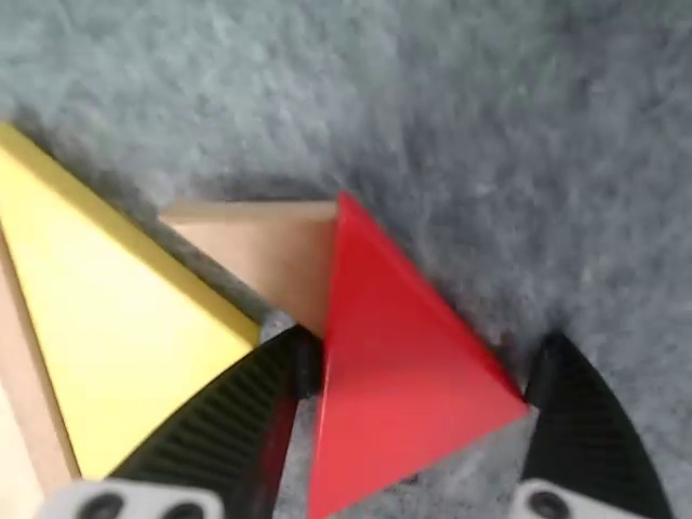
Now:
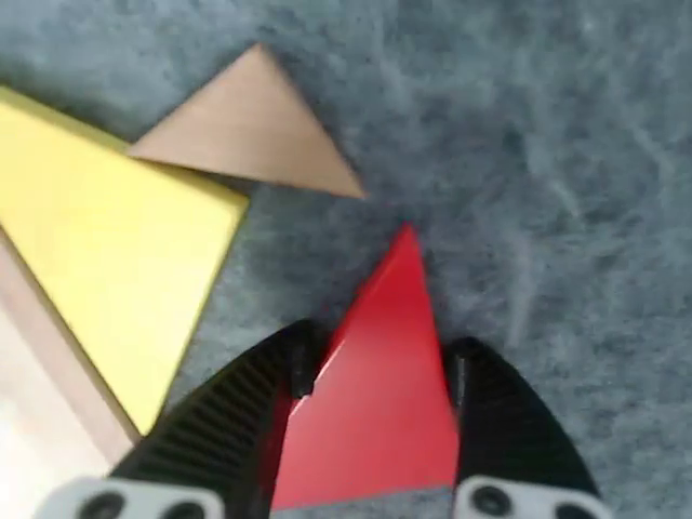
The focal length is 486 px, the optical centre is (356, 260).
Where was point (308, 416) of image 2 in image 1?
hidden
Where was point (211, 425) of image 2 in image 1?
on the gripper
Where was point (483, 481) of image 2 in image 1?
on the gripper
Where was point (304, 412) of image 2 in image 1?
hidden
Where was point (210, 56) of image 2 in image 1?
[263, 173]
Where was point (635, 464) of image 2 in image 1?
out of view
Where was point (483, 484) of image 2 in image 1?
on the gripper
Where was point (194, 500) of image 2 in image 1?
on the gripper
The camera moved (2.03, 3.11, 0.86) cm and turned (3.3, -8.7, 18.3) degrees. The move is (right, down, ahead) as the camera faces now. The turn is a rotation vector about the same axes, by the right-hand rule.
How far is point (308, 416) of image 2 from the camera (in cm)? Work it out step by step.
Match in image 1: hidden, so can't triangulate
Estimated depth: about 11.9 cm
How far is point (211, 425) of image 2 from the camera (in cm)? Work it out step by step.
Match in image 1: it moves with the camera, so can't triangulate
Estimated depth: about 8.9 cm
